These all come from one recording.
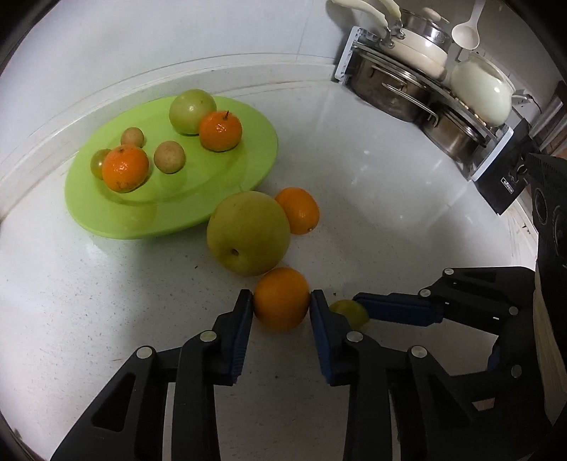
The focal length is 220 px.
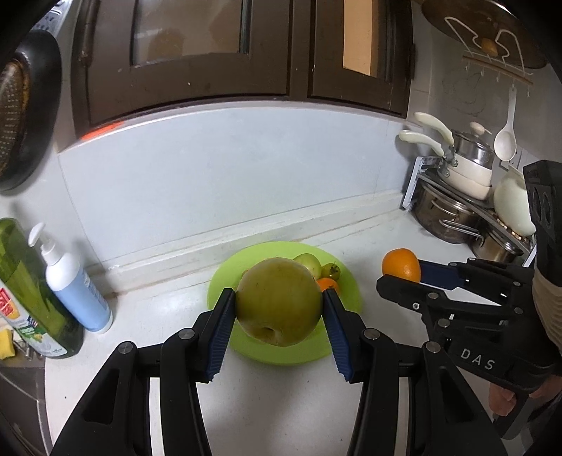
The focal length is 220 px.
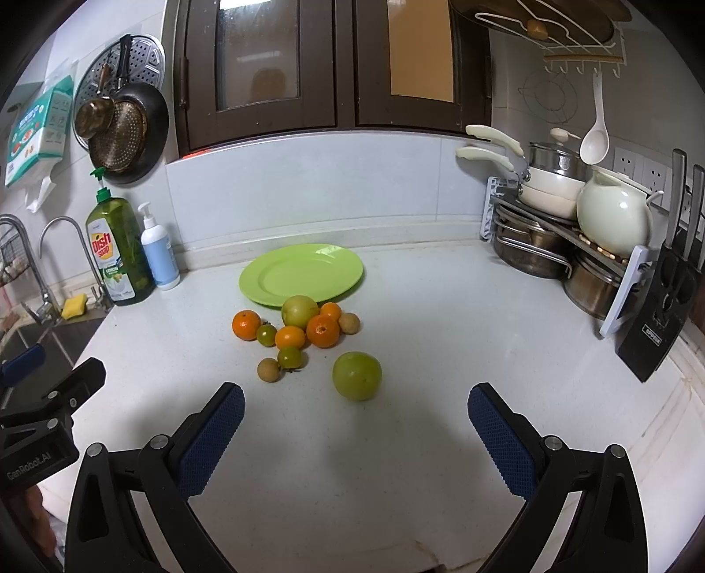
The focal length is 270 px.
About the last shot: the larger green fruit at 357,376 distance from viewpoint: 24.8 centimeters.
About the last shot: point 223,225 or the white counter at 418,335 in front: The white counter at 418,335.
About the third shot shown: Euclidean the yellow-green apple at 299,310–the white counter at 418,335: 15.7 centimeters.
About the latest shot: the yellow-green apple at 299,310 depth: 33.5 centimeters.
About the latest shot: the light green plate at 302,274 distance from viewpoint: 47.7 centimeters.
